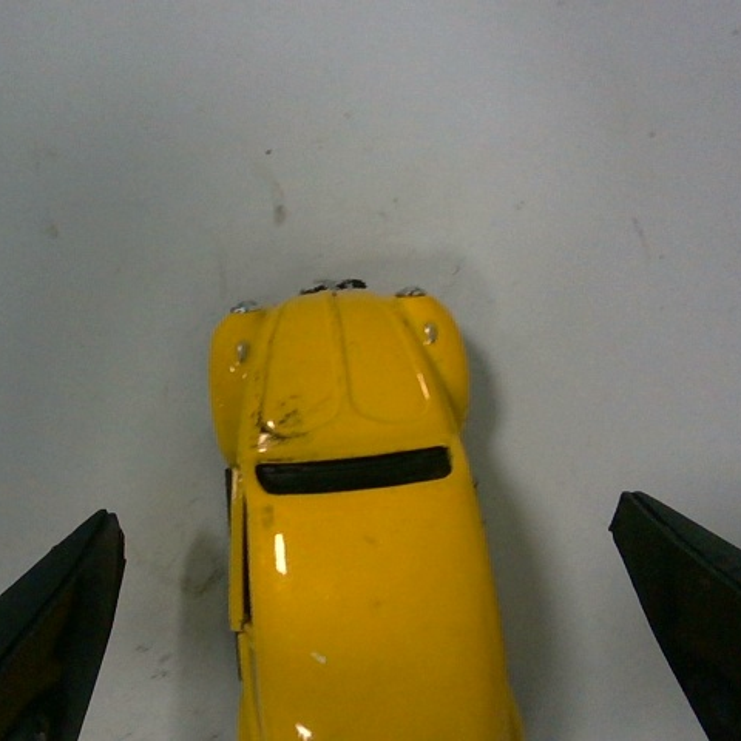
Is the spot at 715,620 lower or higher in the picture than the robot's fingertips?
The spot at 715,620 is lower in the picture.

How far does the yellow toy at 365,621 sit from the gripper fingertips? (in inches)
0.8 in, roughly.

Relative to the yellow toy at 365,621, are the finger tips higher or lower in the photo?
The finger tips are higher in the photo.

